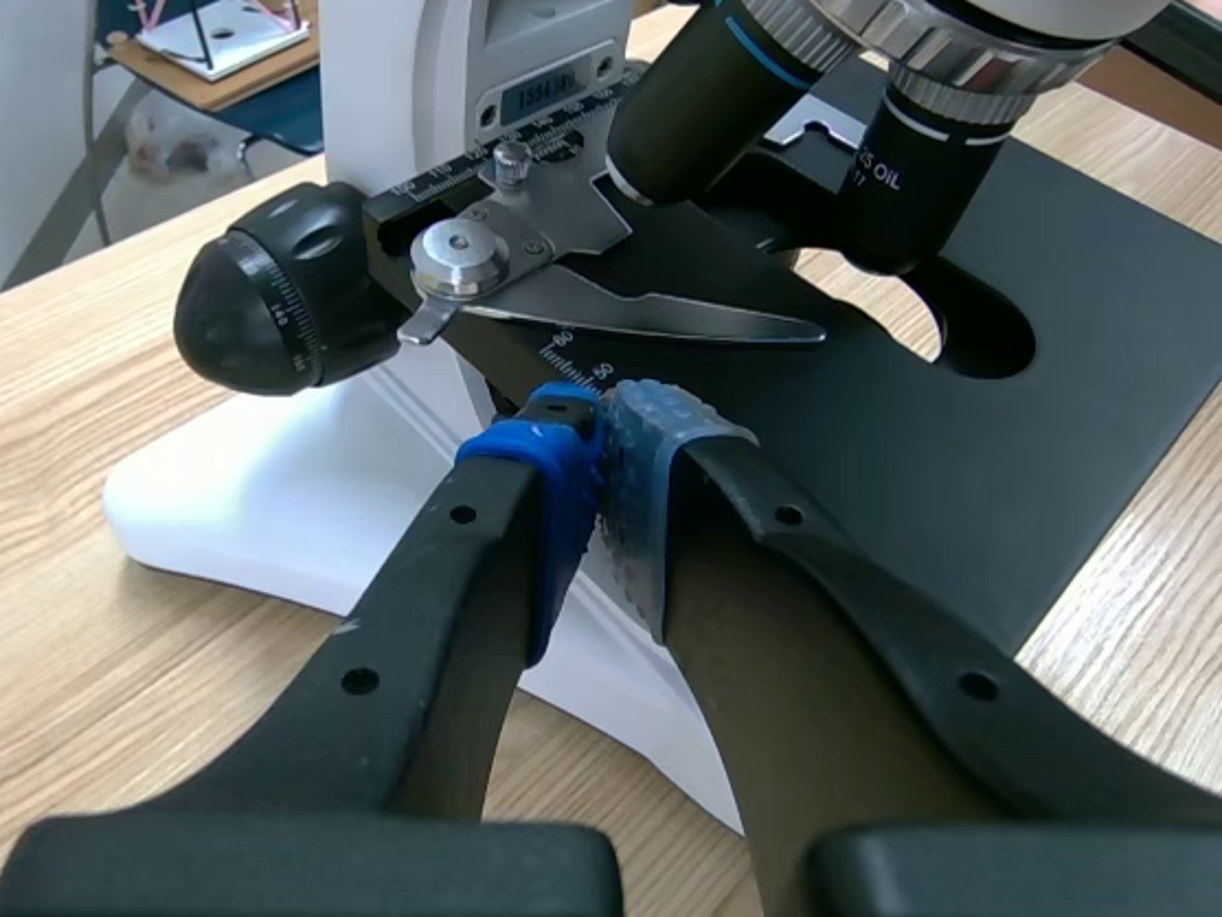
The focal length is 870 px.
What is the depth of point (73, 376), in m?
0.373
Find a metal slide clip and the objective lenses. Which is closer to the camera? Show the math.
Metal slide clip: at (630, 308), depth ~ 15.6 cm
Objective lenses: at (740, 86), depth ~ 13.3 cm
Depths: 13.3 < 15.6
Closer: objective lenses
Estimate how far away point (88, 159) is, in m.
1.341
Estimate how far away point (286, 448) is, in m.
0.284
